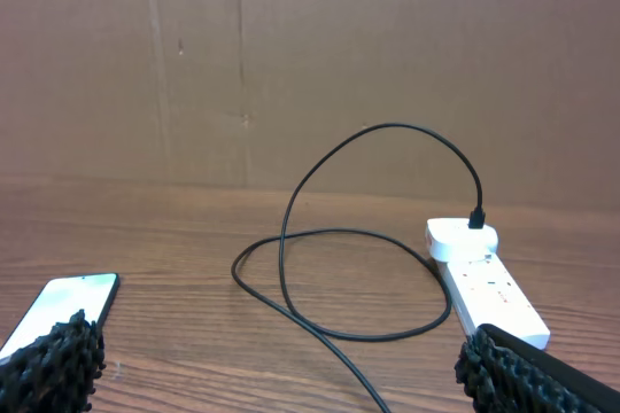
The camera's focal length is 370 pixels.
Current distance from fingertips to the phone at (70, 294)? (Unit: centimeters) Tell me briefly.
Approximately 37.0cm.
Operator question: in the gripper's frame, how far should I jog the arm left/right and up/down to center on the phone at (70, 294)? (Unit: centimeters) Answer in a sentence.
Shift 22.8cm to the left and 17.1cm down.
